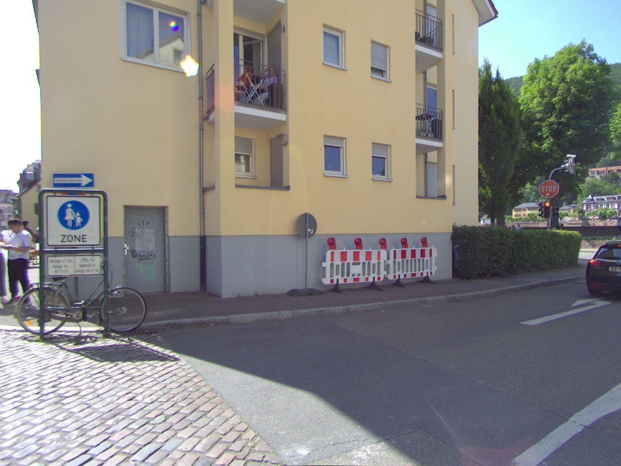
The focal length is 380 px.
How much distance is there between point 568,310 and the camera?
761 centimetres

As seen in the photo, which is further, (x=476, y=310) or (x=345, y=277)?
(x=345, y=277)

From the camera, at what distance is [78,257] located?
20.0 feet

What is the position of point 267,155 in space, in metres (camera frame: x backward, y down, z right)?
(-10.46, -2.03, -1.16)

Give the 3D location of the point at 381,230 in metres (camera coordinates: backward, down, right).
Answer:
(-11.00, -0.08, 2.07)

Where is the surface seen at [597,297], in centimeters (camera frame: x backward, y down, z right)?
(-915, 152, 705)

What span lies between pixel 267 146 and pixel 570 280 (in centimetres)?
1106

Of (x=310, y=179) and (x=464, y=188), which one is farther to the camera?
(x=464, y=188)

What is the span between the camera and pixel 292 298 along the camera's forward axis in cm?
890

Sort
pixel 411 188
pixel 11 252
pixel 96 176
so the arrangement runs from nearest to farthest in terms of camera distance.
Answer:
1. pixel 11 252
2. pixel 96 176
3. pixel 411 188

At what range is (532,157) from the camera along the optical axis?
34.7 meters

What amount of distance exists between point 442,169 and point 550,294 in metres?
4.80

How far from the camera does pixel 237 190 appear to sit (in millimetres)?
8744

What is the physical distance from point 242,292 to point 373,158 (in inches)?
259

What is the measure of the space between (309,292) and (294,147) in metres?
3.46

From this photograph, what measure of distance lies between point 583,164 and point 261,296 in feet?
128

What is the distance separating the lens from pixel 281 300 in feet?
27.2

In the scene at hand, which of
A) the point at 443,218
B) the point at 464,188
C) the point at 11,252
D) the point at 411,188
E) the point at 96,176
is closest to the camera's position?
the point at 11,252

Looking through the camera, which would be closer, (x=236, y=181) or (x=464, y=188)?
(x=236, y=181)

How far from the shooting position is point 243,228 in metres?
8.80

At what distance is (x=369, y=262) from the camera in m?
10.6

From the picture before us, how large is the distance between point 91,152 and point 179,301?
3.62m

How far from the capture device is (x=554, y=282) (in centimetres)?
1224
